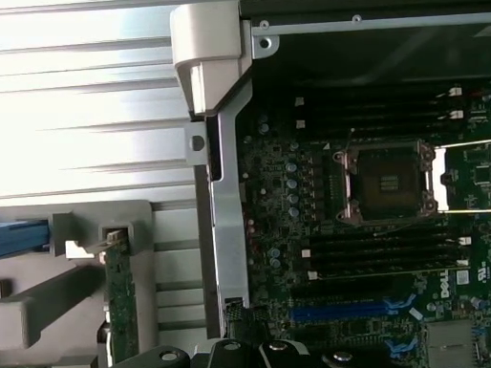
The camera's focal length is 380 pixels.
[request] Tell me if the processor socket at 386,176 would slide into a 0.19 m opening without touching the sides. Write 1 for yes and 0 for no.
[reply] 1
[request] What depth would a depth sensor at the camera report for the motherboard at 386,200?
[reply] about 0.351 m
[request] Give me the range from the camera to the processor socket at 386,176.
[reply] about 0.350 m
